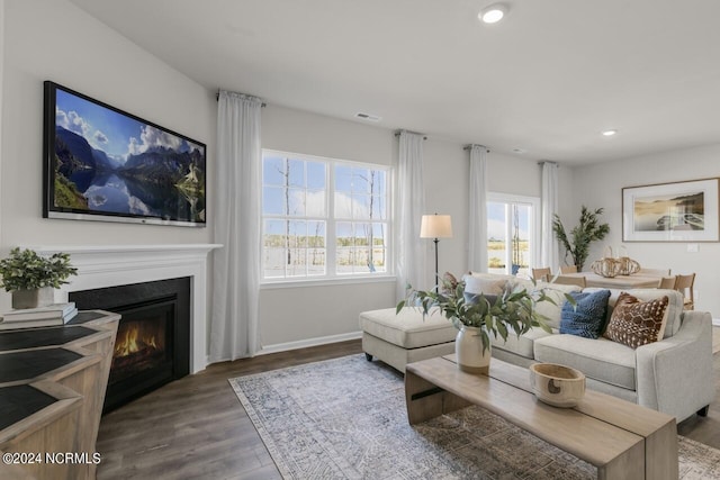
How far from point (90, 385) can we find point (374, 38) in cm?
271

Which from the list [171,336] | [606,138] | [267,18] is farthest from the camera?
[606,138]

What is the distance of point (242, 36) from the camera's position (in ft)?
8.56

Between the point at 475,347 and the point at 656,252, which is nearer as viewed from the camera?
the point at 475,347

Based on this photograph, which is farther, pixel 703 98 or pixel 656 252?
pixel 656 252

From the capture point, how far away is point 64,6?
2.23m

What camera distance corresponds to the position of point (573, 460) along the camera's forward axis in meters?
1.92

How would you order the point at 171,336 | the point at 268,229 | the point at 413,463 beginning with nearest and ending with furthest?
the point at 413,463, the point at 171,336, the point at 268,229

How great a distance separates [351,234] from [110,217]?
8.74 feet

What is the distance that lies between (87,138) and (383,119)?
121 inches

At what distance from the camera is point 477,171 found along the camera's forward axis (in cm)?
550

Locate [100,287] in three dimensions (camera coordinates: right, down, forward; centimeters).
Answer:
(-183, 33, 241)

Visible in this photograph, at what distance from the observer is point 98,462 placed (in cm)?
185

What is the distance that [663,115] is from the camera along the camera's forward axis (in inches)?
162

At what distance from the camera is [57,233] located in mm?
2201

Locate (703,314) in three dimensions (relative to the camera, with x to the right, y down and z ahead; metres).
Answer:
(2.50, 0.54, 2.48)

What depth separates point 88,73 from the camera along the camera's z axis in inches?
94.2

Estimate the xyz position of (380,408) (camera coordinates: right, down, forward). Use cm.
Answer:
(15, 125, 253)

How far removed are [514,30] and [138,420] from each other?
384 cm

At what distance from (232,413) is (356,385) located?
3.31 feet

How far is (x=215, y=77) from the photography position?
3264 mm

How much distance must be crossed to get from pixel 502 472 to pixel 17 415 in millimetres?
2035

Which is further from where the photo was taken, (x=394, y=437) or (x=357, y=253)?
(x=357, y=253)
